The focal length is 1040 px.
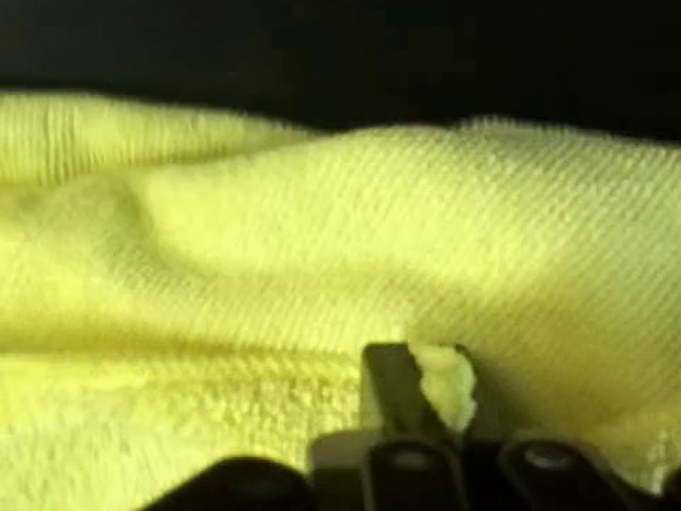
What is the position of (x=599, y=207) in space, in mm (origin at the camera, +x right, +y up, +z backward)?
(44, 8, -183)

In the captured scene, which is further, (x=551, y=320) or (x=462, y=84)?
(x=462, y=84)

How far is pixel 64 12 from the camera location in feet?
0.73

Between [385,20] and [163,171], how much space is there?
2.21 inches

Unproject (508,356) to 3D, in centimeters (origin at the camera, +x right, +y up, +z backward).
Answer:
(2.9, -1.8, -18.8)

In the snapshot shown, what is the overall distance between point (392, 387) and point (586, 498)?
0.04 meters

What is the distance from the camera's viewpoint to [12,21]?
0.22 meters

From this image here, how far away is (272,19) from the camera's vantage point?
220 mm

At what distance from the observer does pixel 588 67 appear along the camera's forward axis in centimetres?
22.3

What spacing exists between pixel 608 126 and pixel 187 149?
9.0 cm

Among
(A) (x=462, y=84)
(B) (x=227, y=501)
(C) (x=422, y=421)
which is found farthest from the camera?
(A) (x=462, y=84)

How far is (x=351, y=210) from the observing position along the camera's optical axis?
7.65 inches

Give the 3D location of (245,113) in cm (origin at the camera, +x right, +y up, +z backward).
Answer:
(-2.1, 3.2, -23.2)

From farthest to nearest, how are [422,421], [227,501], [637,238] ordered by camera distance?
[637,238]
[422,421]
[227,501]

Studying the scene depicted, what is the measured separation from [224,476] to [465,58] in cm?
13.0

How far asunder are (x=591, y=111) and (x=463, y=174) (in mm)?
54

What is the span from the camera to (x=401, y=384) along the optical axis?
15.3 centimetres

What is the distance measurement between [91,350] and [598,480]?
0.385 ft

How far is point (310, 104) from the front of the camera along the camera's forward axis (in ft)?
0.75

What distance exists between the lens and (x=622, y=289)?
0.605ft

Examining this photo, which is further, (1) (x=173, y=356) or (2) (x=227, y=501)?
(1) (x=173, y=356)

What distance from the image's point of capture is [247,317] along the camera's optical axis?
0.20 metres

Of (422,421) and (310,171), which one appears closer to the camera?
(422,421)
